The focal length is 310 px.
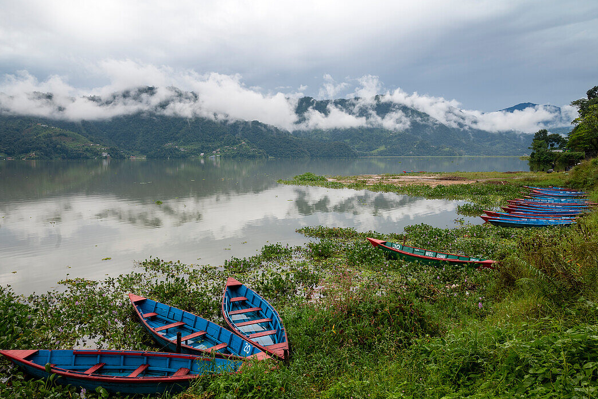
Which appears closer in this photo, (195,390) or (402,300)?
(195,390)

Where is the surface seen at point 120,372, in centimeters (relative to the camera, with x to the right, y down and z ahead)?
(-420, 408, 722)

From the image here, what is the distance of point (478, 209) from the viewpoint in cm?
2772

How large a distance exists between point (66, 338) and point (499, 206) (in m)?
32.6

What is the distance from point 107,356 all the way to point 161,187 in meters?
43.4

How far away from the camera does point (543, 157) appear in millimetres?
59726

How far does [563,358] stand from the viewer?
3.92 m

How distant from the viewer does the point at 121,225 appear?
22947 mm

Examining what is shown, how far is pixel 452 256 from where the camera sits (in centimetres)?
1331

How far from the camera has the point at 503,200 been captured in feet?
105

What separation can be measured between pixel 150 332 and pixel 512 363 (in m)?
8.57

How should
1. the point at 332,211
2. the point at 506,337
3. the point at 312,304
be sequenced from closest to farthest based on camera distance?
the point at 506,337 → the point at 312,304 → the point at 332,211

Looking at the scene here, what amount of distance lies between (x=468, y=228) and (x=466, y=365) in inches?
698

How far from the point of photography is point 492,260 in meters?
12.9

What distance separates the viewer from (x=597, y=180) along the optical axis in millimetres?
30925

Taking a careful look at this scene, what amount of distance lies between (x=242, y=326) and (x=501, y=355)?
6462 mm

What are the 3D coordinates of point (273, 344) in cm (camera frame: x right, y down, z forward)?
(-69, 385, 827)

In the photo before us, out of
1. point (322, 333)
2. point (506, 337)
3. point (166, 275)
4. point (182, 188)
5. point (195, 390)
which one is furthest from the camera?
point (182, 188)

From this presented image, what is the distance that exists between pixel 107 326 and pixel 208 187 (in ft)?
126

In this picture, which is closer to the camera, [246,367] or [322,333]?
[246,367]

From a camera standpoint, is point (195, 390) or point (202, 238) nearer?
point (195, 390)

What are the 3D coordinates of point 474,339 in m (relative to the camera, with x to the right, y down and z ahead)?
(3.04, 2.42, 5.46)

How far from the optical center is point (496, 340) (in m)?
5.28
